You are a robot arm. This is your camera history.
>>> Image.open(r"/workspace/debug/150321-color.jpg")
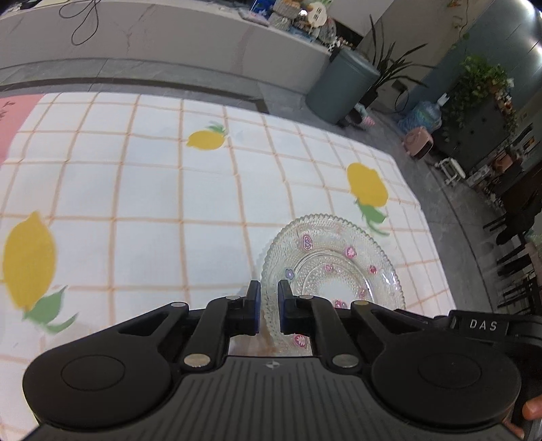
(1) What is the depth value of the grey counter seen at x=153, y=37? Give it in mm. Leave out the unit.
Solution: 787
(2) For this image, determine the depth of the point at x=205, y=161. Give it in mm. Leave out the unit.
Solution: 210
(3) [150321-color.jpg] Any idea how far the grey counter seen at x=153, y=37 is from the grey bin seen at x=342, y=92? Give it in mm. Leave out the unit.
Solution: 929
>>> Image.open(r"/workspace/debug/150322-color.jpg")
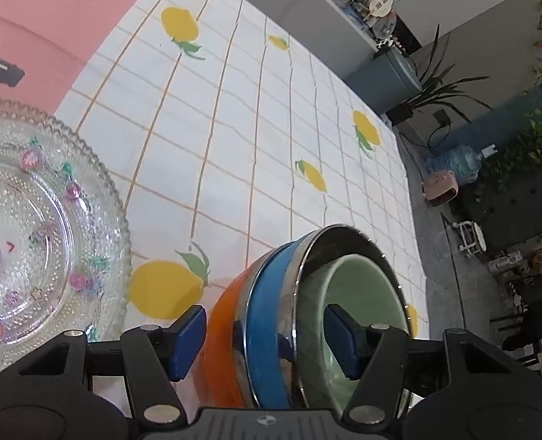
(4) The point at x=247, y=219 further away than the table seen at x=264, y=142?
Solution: No.
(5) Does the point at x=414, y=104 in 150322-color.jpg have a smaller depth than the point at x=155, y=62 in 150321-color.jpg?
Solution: No.
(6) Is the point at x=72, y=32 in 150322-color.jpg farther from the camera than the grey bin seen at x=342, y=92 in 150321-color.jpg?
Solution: No.
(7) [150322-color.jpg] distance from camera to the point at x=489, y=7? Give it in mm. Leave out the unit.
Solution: 1343
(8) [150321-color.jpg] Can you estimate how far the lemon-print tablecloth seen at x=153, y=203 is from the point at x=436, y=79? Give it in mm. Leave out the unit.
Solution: 2306
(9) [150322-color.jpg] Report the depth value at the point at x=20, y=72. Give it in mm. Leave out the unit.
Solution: 169
